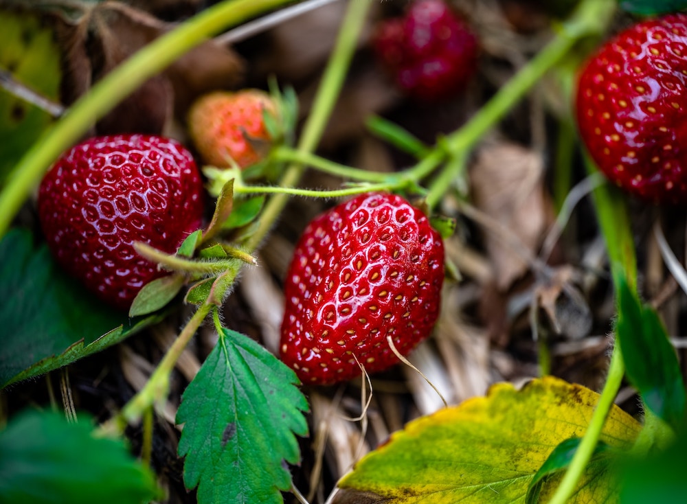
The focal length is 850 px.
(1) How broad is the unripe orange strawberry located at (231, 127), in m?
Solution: 0.017
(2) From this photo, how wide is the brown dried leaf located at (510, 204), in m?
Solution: 0.015
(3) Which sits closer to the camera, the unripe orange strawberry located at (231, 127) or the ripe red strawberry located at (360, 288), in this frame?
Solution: ripe red strawberry
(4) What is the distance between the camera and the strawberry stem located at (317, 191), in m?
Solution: 0.131
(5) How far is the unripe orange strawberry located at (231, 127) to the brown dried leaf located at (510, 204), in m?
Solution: 0.059
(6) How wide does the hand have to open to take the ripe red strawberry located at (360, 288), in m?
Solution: 0.024
